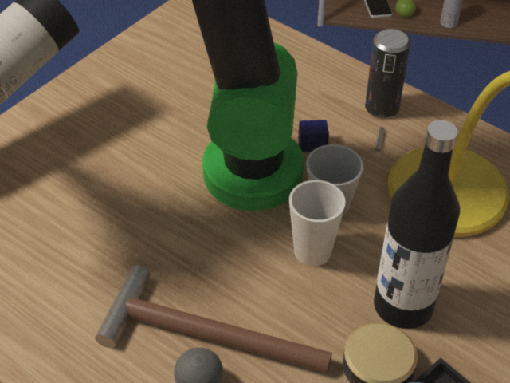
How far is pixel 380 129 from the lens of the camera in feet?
4.326

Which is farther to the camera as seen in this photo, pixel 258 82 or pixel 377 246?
pixel 377 246

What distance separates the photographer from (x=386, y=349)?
1029 millimetres

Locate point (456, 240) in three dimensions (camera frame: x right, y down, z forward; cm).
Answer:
(27.0, 6.6, 118.6)

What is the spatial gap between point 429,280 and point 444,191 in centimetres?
13.2

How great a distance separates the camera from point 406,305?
3.457 feet

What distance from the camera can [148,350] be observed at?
1067 mm

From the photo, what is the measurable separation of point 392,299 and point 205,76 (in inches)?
20.86

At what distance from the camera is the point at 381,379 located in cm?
100.2

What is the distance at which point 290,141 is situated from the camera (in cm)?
126.2

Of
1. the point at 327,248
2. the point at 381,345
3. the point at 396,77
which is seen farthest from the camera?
the point at 396,77

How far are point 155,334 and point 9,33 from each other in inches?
17.40

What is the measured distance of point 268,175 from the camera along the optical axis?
1.213 meters

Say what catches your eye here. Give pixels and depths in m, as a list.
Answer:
- hammer (198,326): 1.062 m
- cup (312,232): 1.093 m

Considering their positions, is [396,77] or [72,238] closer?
[72,238]

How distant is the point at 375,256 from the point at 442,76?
149.1 cm

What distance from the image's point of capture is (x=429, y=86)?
8.260 ft

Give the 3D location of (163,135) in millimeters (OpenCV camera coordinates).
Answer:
(-136, -84, 1319)
